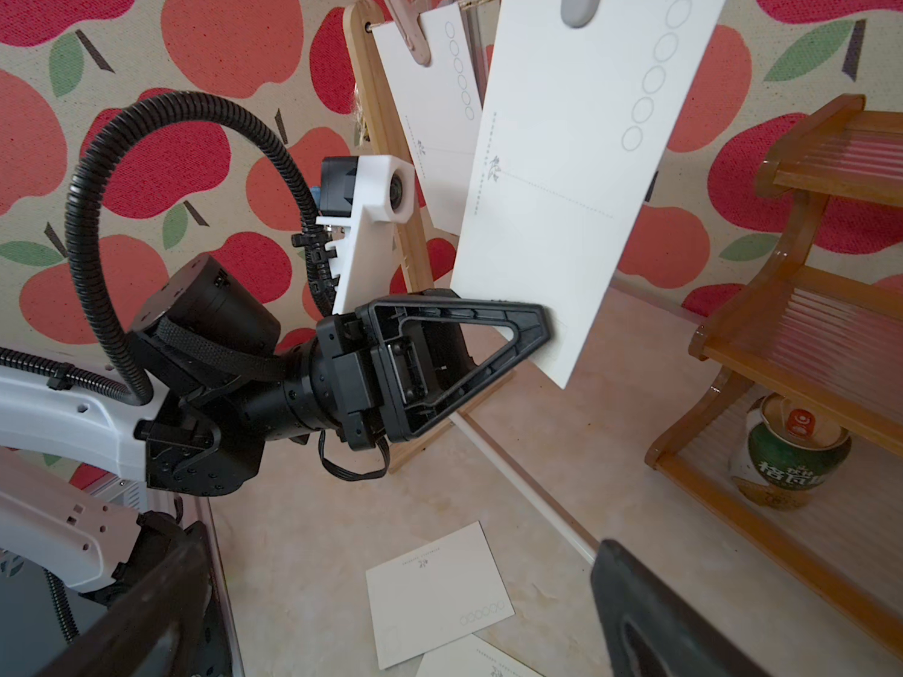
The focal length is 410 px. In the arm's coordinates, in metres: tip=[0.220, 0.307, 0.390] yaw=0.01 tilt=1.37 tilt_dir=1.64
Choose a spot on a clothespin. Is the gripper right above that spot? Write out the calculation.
Clothespin: pixel (406, 11)
Going straight down, the gripper lands: below the image
Error right in the image ≈ 0.028 m
Error up in the image ≈ 0.242 m
Image right, in the arm's axes = (cos(yaw), sin(yaw)) = (cos(0.01), sin(0.01)) = (1.000, 0.010)
Image up, in the arm's axes = (-sin(yaw), cos(yaw)) = (-0.010, 1.000)
Move = error right × image right + error up × image up = 0.028 × (1.000, 0.010) + 0.242 × (-0.010, 1.000) = (0.026, 0.242) m
New position = tip + move = (0.220, 0.307) + (0.026, 0.242) = (0.246, 0.549) m
Distance to move = √(0.026² + 0.242²) = 0.243 m
Lined up (within 0.02 m)? 0.243 ≥ 0.02, so no
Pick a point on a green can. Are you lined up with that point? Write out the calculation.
Green can: pixel (797, 444)
Going straight down, the gripper lands: below the image
Error right in the image ≈ 0.263 m
Error up in the image ≈ 0.162 m
Image right, in the arm's axes = (cos(yaw), sin(yaw)) = (cos(0.01), sin(0.01)) = (1.000, 0.010)
Image up, in the arm's axes = (-sin(yaw), cos(yaw)) = (-0.010, 1.000)
Move = error right × image right + error up × image up = 0.263 × (1.000, 0.010) + 0.162 × (-0.010, 1.000) = (0.261, 0.165) m
New position = tip + move = (0.220, 0.307) + (0.261, 0.165) = (0.481, 0.472) m
Distance to move = √(0.261² + 0.165²) = 0.309 m
Lined up (within 0.02 m)? 0.309 ≥ 0.02, so no
